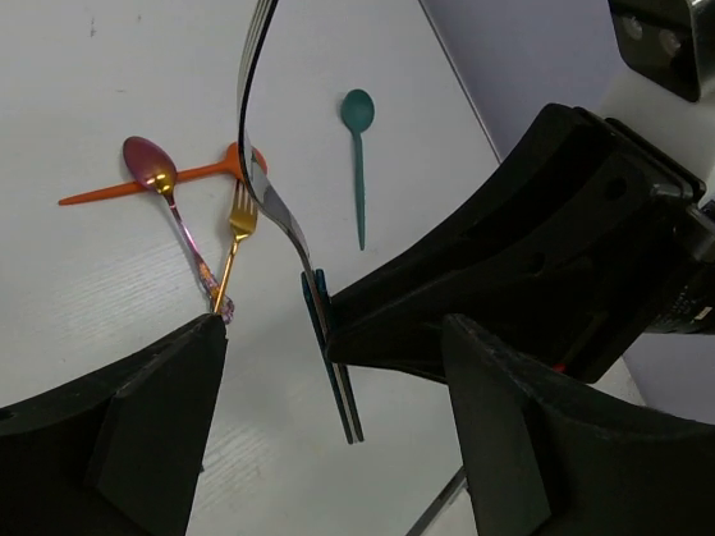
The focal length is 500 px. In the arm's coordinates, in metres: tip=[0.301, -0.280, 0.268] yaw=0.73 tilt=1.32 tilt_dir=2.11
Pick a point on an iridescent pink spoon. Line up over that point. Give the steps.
Iridescent pink spoon: pixel (150, 163)
Going straight down, the gripper lands at: (126, 402)
Error right in the picture ≈ -0.012 m, after correcting for the viewing angle (in raw pixels, the point is right of the landing spot)
Error up in the picture ≈ 0.174 m
Picture right, in the arm's axes = (cos(yaw), sin(yaw)) = (cos(0.73), sin(0.73)) = (0.745, 0.667)
Picture up, in the arm's axes = (-sin(yaw), cos(yaw)) = (-0.667, 0.745)
Move = error right · picture right + error up · picture up = -0.012 · (0.745, 0.667) + 0.174 · (-0.667, 0.745) = (-0.125, 0.122) m
Target = tip + move = (0.301, -0.280) + (-0.125, 0.122) = (0.176, -0.158) m
Length of the move = √((-0.125)² + 0.122²) = 0.175 m
Lined up before moving (within 0.02 m)? 0.175 ≥ 0.02, so no
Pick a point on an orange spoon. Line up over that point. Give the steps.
Orange spoon: pixel (132, 189)
Going straight down, the gripper lands at: (126, 402)
Error right in the picture ≈ -0.020 m
Error up in the picture ≈ 0.153 m
Picture right, in the arm's axes = (cos(yaw), sin(yaw)) = (cos(0.73), sin(0.73)) = (0.745, 0.667)
Picture up, in the arm's axes = (-sin(yaw), cos(yaw)) = (-0.667, 0.745)
Move = error right · picture right + error up · picture up = -0.020 · (0.745, 0.667) + 0.153 · (-0.667, 0.745) = (-0.117, 0.101) m
Target = tip + move = (0.301, -0.280) + (-0.117, 0.101) = (0.184, -0.179) m
Length of the move = √((-0.117)² + 0.101²) = 0.155 m
Lined up before moving (within 0.02 m)? 0.155 ≥ 0.02, so no
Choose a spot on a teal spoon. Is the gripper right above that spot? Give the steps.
Teal spoon: pixel (357, 160)
Going straight down, the gripper lands at: (126, 402)
Error right in the picture ≈ 0.192 m
Error up in the picture ≈ 0.258 m
Picture right, in the arm's axes = (cos(yaw), sin(yaw)) = (cos(0.73), sin(0.73)) = (0.745, 0.667)
Picture up, in the arm's axes = (-sin(yaw), cos(yaw)) = (-0.667, 0.745)
Move = error right · picture right + error up · picture up = 0.192 · (0.745, 0.667) + 0.258 · (-0.667, 0.745) = (-0.029, 0.320) m
Target = tip + move = (0.301, -0.280) + (-0.029, 0.320) = (0.272, 0.040) m
Length of the move = √((-0.029)² + 0.320²) = 0.321 m
Lined up (within 0.02 m)? 0.321 ≥ 0.02, so no
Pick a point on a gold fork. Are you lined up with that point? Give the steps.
Gold fork: pixel (235, 242)
Going straight down, the gripper lands at: (126, 402)
Error right in the picture ≈ 0.064 m
Error up in the picture ≈ 0.130 m
Picture right, in the arm's axes = (cos(yaw), sin(yaw)) = (cos(0.73), sin(0.73)) = (0.745, 0.667)
Picture up, in the arm's axes = (-sin(yaw), cos(yaw)) = (-0.667, 0.745)
Move = error right · picture right + error up · picture up = 0.064 · (0.745, 0.667) + 0.130 · (-0.667, 0.745) = (-0.039, 0.140) m
Target = tip + move = (0.301, -0.280) + (-0.039, 0.140) = (0.262, -0.140) m
Length of the move = √((-0.039)² + 0.140²) = 0.145 m
Lined up (within 0.02 m)? 0.145 ≥ 0.02, so no
